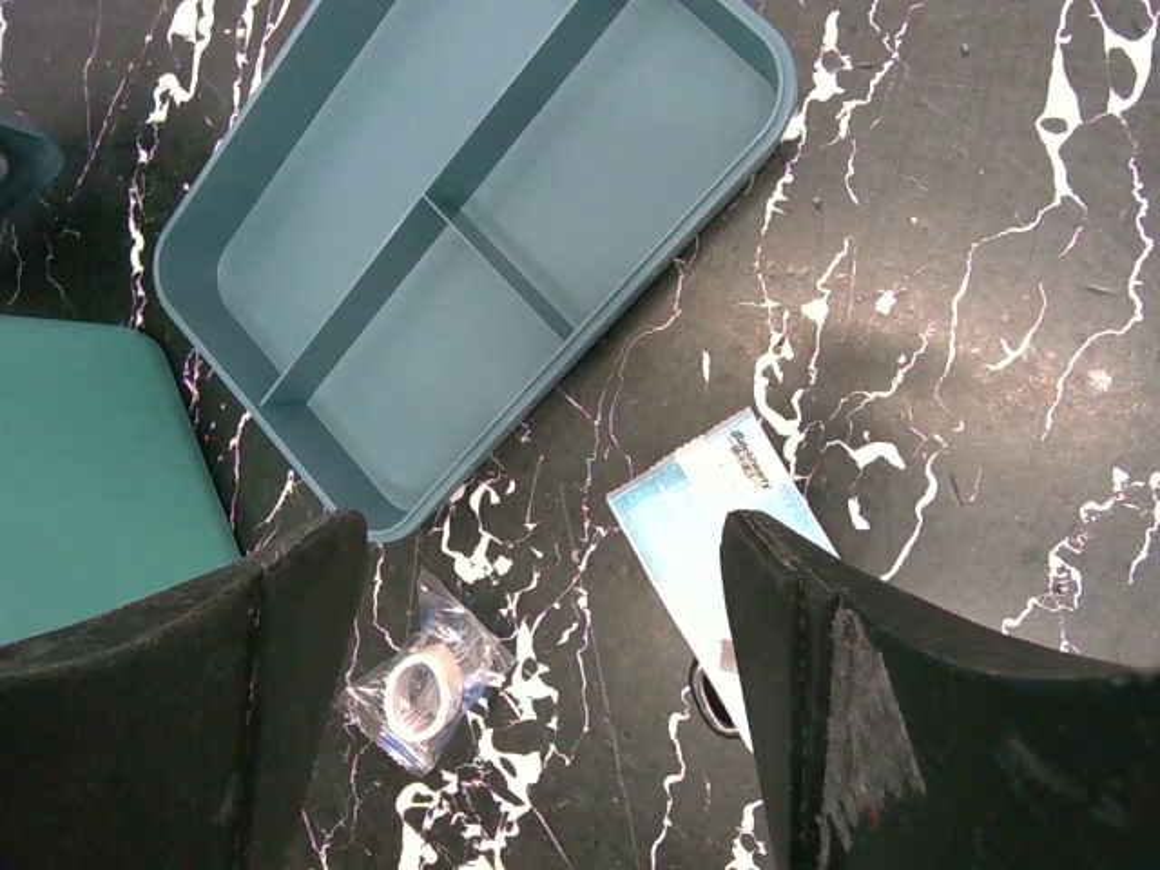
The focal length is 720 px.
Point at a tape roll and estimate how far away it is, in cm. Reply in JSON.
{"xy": [417, 716], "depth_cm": 27.8}
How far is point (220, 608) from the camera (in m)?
0.089
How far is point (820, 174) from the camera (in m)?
0.225
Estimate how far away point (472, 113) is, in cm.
25.9
